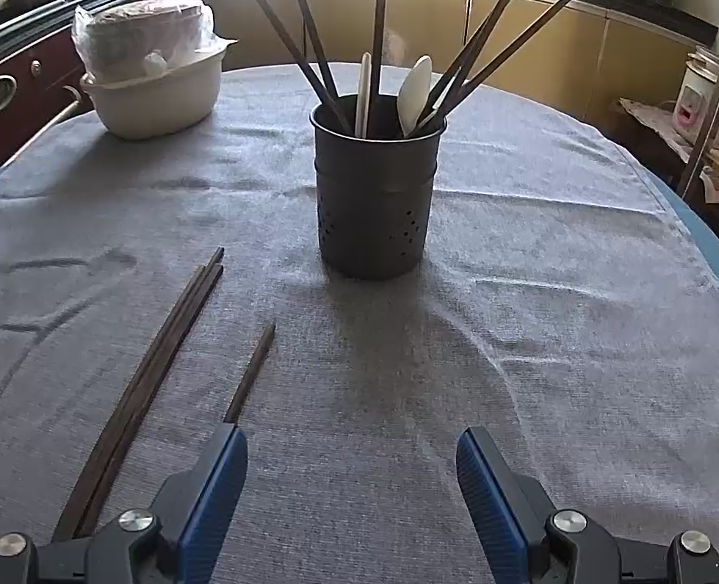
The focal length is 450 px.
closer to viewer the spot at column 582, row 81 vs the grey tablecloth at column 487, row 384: The grey tablecloth at column 487, row 384.
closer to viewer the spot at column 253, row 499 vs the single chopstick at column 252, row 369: The spot at column 253, row 499.
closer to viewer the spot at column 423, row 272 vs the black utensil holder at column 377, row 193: The black utensil holder at column 377, row 193.
